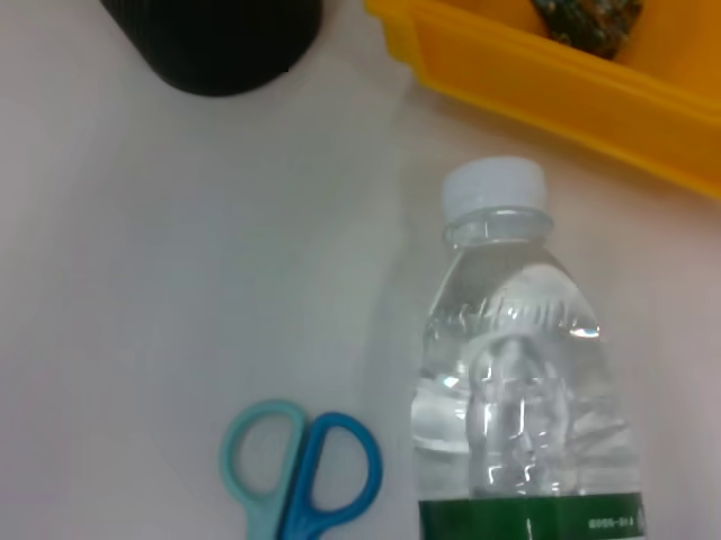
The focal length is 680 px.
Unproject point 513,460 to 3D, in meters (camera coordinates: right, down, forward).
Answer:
(0.036, 0.047, 0.169)

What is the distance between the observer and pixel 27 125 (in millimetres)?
286

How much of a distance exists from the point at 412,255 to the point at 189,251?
3.30 inches

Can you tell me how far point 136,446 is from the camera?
0.770 ft

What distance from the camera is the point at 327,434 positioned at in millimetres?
226

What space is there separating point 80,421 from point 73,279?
5.4 cm

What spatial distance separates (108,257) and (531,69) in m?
0.167

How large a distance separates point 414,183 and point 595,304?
7.6cm

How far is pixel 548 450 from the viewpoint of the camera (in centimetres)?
17.0

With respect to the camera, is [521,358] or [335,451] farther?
[335,451]

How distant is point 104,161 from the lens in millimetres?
275

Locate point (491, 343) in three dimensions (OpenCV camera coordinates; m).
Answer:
(0.033, 0.019, 0.182)

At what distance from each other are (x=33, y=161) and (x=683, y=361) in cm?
25.4

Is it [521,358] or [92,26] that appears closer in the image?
[521,358]

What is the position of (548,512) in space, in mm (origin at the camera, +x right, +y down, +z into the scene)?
(41, 55, 156)

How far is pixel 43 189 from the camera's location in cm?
27.5

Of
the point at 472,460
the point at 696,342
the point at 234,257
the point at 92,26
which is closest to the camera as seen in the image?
the point at 472,460

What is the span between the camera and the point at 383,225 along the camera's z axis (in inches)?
9.73

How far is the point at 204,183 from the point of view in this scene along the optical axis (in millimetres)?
264

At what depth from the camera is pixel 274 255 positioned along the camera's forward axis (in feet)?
0.820

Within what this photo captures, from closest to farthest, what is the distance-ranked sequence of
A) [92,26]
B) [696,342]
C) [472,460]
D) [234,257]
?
1. [472,460]
2. [696,342]
3. [234,257]
4. [92,26]

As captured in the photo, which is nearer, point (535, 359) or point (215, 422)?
point (535, 359)

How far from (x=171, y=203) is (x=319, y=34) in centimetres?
9.1
